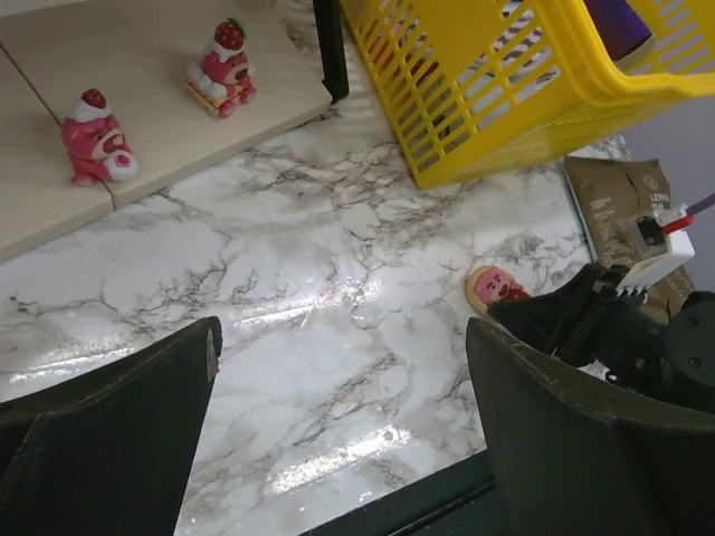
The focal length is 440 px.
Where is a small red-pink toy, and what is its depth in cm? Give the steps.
Pixel: (101, 153)
Edge pixels: (86, 91), (106, 180)
Size in pixels = sqrt((106 - 86)**2 + (180 - 91)**2) = 91 px
True size ~ 6.1 cm
Distance from the camera = focal length * true size / size in pixels = 440 * 6.1 / 91 = 29.5 cm
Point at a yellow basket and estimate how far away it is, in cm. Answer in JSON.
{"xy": [475, 112], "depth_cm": 39.3}
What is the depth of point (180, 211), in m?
0.368
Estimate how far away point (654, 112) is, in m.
0.449
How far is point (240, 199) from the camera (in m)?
0.396
